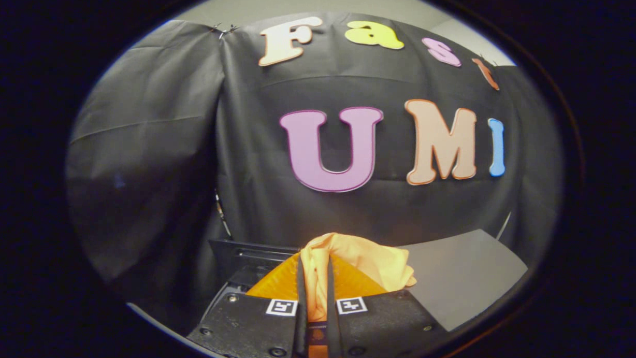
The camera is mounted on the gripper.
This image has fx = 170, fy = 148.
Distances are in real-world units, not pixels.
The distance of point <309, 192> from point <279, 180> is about 10.9 cm.
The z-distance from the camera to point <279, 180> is 55.4 cm.
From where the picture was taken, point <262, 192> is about 56.1 cm away.
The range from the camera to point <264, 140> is 51.8 cm.
